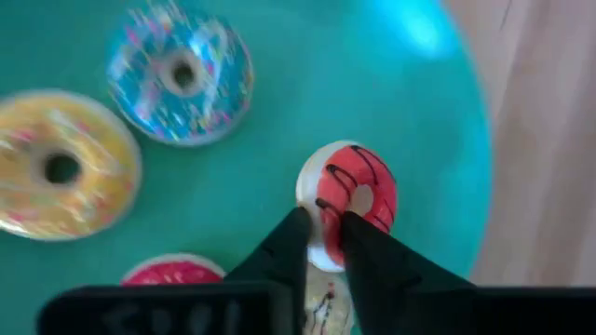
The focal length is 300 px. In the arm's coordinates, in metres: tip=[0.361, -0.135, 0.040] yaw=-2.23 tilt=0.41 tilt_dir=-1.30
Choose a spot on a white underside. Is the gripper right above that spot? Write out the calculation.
White underside: at (310, 182)
Where the gripper would land: (328, 222)
Error right in the picture ≈ -0.007 m
Error up in the picture ≈ 0.015 m
Picture right, in the arm's axes = (cos(yaw), sin(yaw)) = (cos(-2.23), sin(-2.23)) = (-0.612, -0.790)
Picture up, in the arm's axes = (-sin(yaw), cos(yaw)) = (0.790, -0.612)
Move = error right × picture right + error up × picture up = -0.007 × (-0.612, -0.790) + 0.015 × (0.790, -0.612) = (0.016, -0.004) m
New position = tip + move = (0.361, -0.135) + (0.016, -0.004) = (0.377, -0.139) m
Distance to move = √(0.016² + (-0.004)²) = 0.016 m
Lined up (within 0.02 m)? 0.016 < 0.02, so yes
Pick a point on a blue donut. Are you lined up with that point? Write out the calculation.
Blue donut: at (180, 72)
Where the gripper would land: (328, 222)
Error right in the picture ≈ -0.054 m
Error up in the picture ≈ 0.060 m
Picture right, in the arm's axes = (cos(yaw), sin(yaw)) = (cos(-2.23), sin(-2.23)) = (-0.612, -0.790)
Picture up, in the arm's axes = (-sin(yaw), cos(yaw)) = (0.790, -0.612)
Move = error right × picture right + error up × picture up = -0.054 × (-0.612, -0.790) + 0.060 × (0.790, -0.612) = (0.080, 0.006) m
New position = tip + move = (0.361, -0.135) + (0.080, 0.006) = (0.441, -0.129) m
Distance to move = √(0.080² + 0.006²) = 0.080 m
Lined up (within 0.02 m)? 0.080 ≥ 0.02, so no
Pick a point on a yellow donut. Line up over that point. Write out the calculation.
Yellow donut: at (57, 167)
Where the gripper would land: (328, 222)
Error right in the picture ≈ -0.098 m
Error up in the picture ≈ 0.020 m
Picture right, in the arm's axes = (cos(yaw), sin(yaw)) = (cos(-2.23), sin(-2.23)) = (-0.612, -0.790)
Picture up, in the arm's axes = (-sin(yaw), cos(yaw)) = (0.790, -0.612)
Move = error right × picture right + error up × picture up = -0.098 × (-0.612, -0.790) + 0.020 × (0.790, -0.612) = (0.076, 0.065) m
New position = tip + move = (0.361, -0.135) + (0.076, 0.065) = (0.437, -0.070) m
Distance to move = √(0.076² + 0.065²) = 0.100 m
Lined up before moving (within 0.02 m)? 0.100 ≥ 0.02, so no
